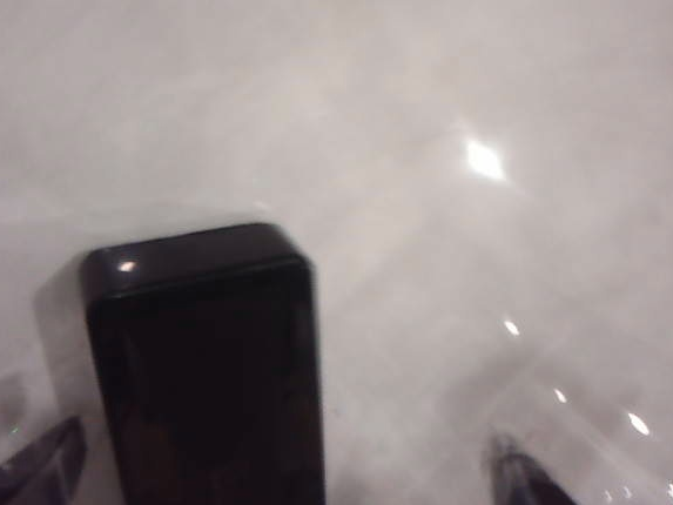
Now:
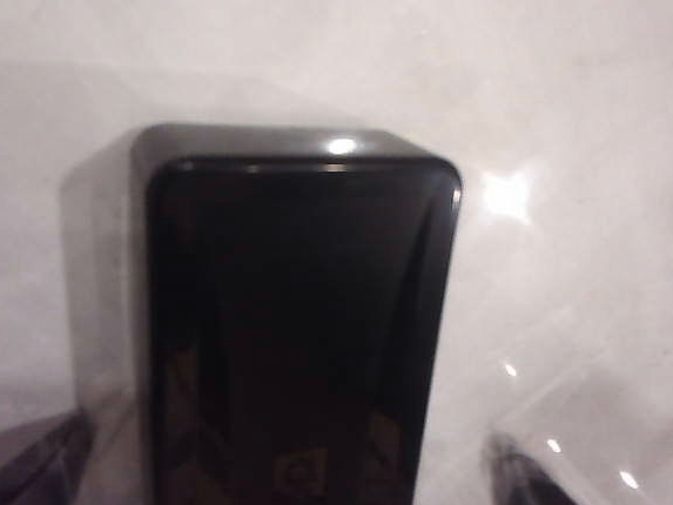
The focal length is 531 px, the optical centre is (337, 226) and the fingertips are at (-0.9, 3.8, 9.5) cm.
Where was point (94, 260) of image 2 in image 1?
[65, 346]
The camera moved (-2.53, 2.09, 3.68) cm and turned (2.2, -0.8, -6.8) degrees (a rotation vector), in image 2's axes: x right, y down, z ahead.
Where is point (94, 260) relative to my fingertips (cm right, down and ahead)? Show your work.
Match in image 1: (65, 346)
Lens distortion: small
With the camera's turn undone = (65, 346) rotated by (-2.2, 0.8, 6.8) degrees = (59, 334)
Disparity in y = 334 - 260 = 74 px
Pixels from centre = 334 - 226 = 108 px
Depth = (focal length * move down - pixels from centre * move ahead) / disparity = (531 * 2.09 - 108 * 3.68) / 74 = (1109.79 - 397.44) / 74 = 712.35 / 74 = 9.6 cm
Right of the camera = (x - centre x) * depth / focal length = (94 - 337) * 9.6 / 531 = -4.4 cm
Down from the camera = (y - centre y) * depth / focal length = (260 - 226) * 9.6 / 531 = 0.6 cm
Offset = (right, down, depth) - fingertips = (-4.4, 0.6, 9.6) - (-0.9, 3.8, 9.5) = (-3.5, -3.2, 0.1) cm
Between the fingers? no
